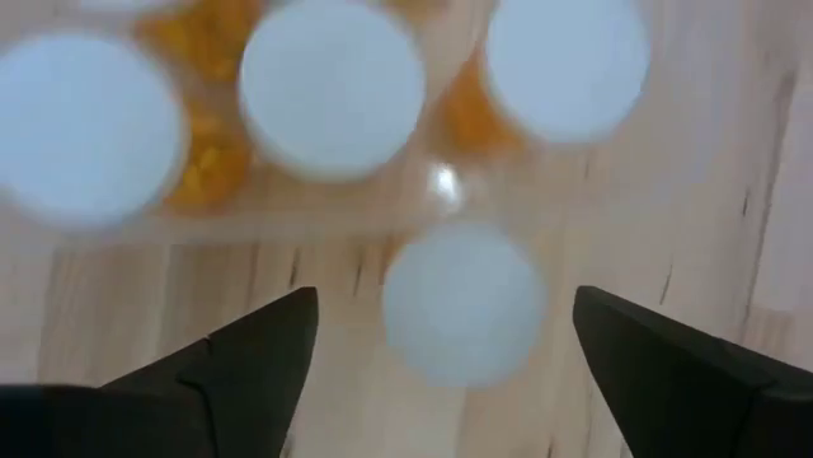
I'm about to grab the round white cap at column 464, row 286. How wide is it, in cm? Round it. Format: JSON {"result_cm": 4}
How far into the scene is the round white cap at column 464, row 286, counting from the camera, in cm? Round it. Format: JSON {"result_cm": 11}
